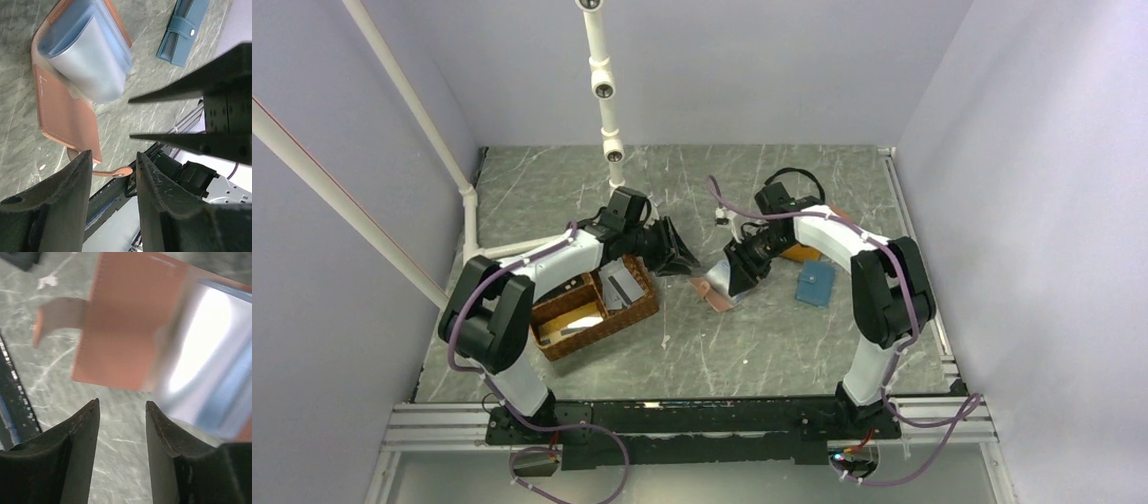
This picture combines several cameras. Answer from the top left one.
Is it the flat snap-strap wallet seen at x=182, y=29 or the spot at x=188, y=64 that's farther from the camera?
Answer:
The spot at x=188, y=64.
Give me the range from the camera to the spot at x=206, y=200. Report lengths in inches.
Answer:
17.9 inches.
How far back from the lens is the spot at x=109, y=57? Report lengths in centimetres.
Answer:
22.6 centimetres.
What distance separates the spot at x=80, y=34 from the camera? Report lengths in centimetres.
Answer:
18.4 centimetres.
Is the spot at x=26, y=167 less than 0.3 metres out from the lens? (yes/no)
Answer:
Yes.
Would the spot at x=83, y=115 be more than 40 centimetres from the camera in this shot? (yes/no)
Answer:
No.
